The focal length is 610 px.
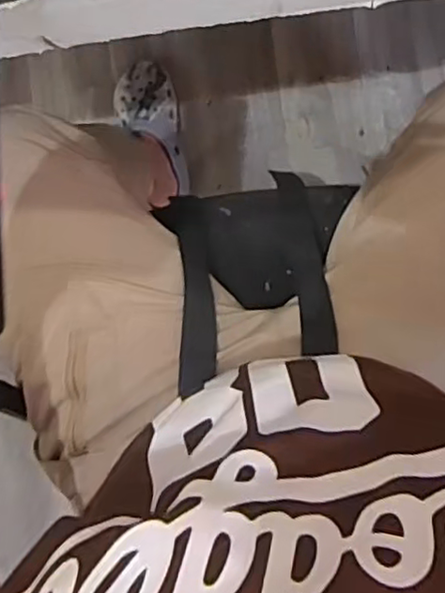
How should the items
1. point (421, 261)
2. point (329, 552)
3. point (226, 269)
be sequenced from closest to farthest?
point (329, 552) → point (421, 261) → point (226, 269)

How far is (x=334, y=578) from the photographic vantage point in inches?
10.26

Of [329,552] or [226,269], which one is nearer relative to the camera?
[329,552]

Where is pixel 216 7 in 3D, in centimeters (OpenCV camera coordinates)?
(-0.5, -21.6, 42.2)

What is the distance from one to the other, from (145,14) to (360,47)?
2.449ft

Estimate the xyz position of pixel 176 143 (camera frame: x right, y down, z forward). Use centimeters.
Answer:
(-8.0, -27.7, 105.9)

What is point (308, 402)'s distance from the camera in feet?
1.285

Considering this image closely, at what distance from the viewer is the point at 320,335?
1.765 feet

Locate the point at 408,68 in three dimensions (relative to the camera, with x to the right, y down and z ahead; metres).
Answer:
(0.344, -0.420, 1.046)

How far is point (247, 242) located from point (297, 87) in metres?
0.538

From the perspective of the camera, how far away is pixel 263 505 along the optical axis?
0.297 m

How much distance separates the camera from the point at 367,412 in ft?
1.215

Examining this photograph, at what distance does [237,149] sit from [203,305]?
1.992 feet

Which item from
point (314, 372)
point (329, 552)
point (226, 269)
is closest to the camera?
point (329, 552)

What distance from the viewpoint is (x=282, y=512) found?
0.963ft

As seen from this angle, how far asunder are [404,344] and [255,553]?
0.936ft

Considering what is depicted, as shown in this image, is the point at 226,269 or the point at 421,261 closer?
the point at 421,261

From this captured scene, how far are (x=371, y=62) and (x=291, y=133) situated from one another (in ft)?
0.656

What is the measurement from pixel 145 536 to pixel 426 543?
0.113 m

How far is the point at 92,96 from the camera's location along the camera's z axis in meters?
1.102

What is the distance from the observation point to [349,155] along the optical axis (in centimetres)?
108.6

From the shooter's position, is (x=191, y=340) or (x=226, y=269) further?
(x=226, y=269)

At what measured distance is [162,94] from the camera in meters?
1.034
